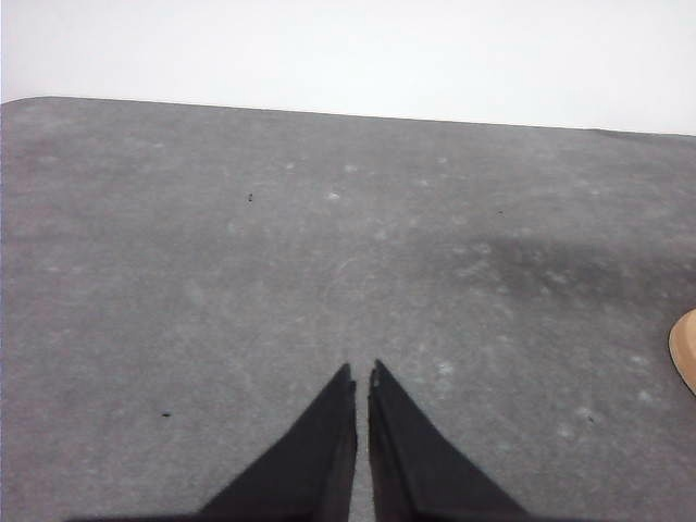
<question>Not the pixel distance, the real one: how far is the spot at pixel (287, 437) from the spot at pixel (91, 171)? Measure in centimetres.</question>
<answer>48.7 cm.</answer>
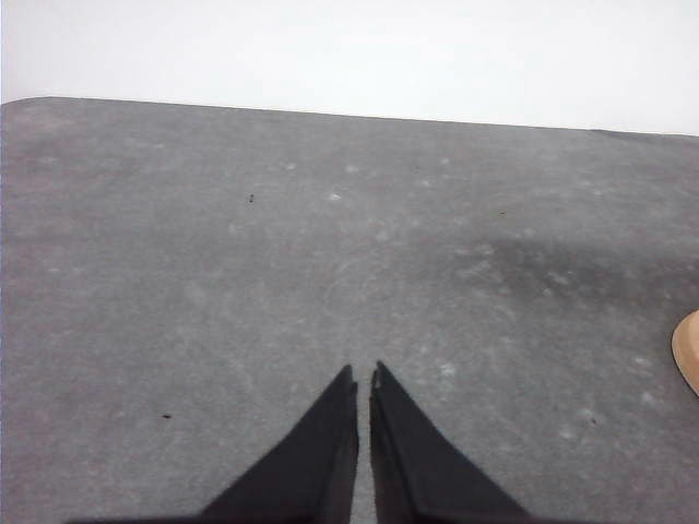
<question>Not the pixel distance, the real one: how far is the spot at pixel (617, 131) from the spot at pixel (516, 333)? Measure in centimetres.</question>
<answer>54.6 cm.</answer>
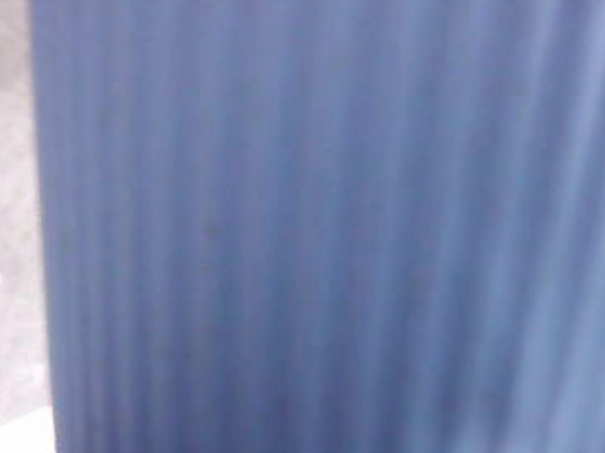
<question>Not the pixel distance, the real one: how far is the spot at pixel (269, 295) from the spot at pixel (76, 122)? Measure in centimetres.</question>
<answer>2.1 cm.</answer>
